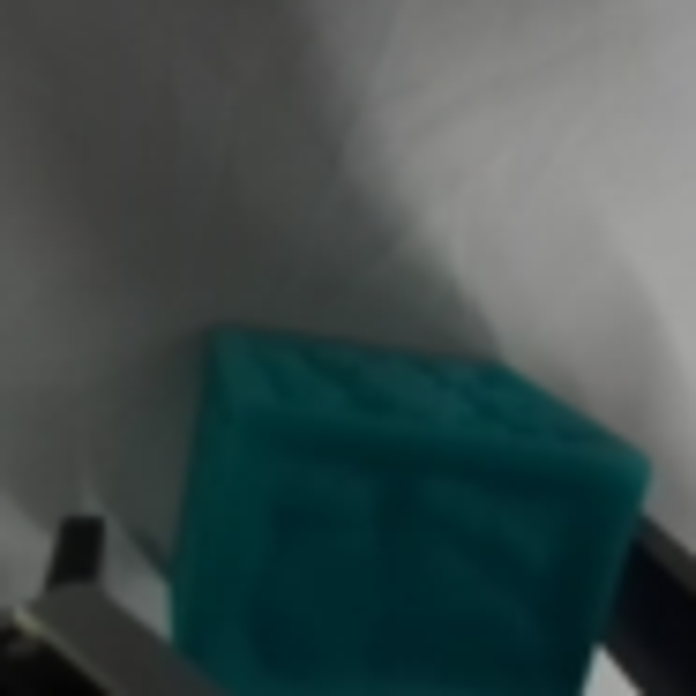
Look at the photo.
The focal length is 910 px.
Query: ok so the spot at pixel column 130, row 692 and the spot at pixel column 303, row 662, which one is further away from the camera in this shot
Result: The spot at pixel column 303, row 662
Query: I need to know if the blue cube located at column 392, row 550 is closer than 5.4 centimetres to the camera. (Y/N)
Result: N
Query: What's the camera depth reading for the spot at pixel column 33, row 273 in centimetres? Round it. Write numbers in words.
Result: Fifteen centimetres
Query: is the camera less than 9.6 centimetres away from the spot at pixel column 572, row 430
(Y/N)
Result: N
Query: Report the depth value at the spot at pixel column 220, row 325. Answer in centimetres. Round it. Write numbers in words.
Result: Sixteen centimetres
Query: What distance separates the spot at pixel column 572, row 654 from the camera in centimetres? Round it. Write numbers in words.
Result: Thirteen centimetres
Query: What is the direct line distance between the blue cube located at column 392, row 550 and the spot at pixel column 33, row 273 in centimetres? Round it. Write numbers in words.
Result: Eight centimetres
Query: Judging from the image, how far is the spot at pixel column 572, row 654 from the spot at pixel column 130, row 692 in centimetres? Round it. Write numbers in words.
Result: Seven centimetres
